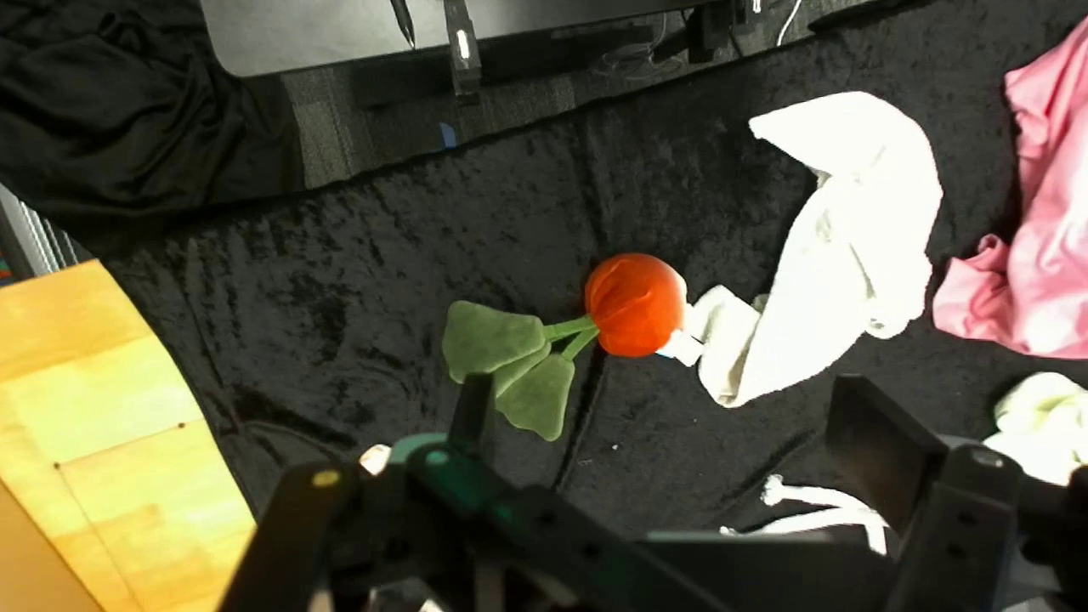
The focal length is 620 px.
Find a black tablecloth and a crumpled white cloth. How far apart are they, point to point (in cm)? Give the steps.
Black tablecloth: pixel (341, 280), depth ≈ 50.5 cm
Crumpled white cloth: pixel (850, 256), depth ≈ 48.5 cm
Gap in the image plane ≈ 40.3 cm
Depth gap = 50.5 - 48.5 = 2.0 cm
Straight-line distance = sqrt(gap in the image plane^2 + depth gap^2) = sqrt(40.3^2 + 2.0^2) = 40.3 cm
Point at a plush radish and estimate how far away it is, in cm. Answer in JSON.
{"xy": [636, 304], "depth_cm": 46.8}
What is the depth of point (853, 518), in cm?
61.0
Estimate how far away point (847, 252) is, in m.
0.484
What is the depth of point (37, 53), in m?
1.276
